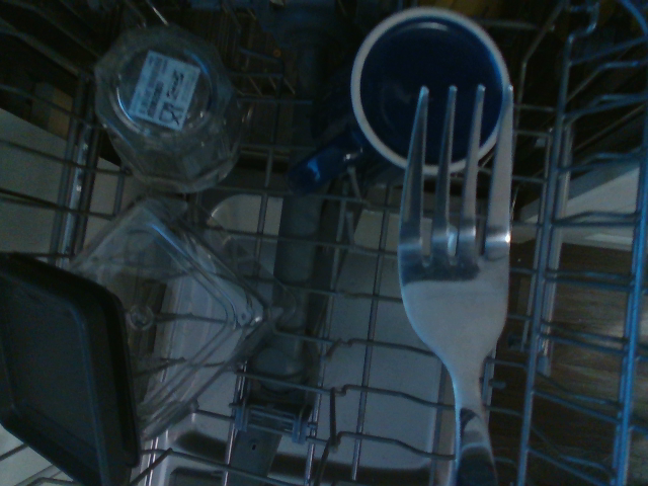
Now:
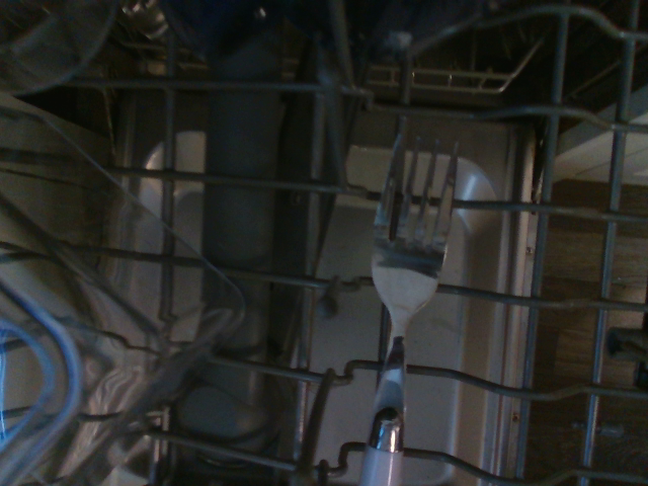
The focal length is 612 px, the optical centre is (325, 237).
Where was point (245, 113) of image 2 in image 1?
[303, 205]
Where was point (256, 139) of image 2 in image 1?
[308, 218]
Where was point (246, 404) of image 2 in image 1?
[292, 358]
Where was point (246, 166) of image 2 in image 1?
[302, 232]
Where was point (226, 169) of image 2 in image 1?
[291, 233]
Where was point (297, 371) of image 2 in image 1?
[322, 339]
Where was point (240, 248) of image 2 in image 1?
[295, 274]
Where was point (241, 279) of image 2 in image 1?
[294, 291]
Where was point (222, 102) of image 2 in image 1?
[292, 199]
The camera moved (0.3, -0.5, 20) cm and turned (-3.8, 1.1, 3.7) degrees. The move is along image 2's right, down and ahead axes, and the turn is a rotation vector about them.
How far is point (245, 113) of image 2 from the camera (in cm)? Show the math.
In image 1: (303, 205)
Lens distortion: small
Without the rotation = (303, 205) rotated by (3.8, -1.1, -3.7) degrees = (288, 166)
Parallax in y = 166 - 113 = 53 px
Pixels from centre = 166 - 237 = -71 px
Depth = (focal length · move down - pixels from centre · move ahead) / parallax = (612 · (-0.5) - (-71) · 20) / 53 = (-306 - (-1420)) / 53 = 1114 / 53 = 21.0 cm
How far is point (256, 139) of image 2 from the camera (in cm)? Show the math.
In image 1: (308, 218)
Lens distortion: small
Without the rotation = (308, 218) rotated by (3.8, -1.1, -3.7) degrees = (294, 179)
Parallax in y = 179 - 139 = 40 px
Pixels from centre = 179 - 237 = -58 px
Depth = (focal length · move down - pixels from centre · move ahead) / parallax = (612 · (-0.5) - (-58) · 20) / 40 = (-306 - (-1160)) / 40 = 854 / 40 = 21.4 cm
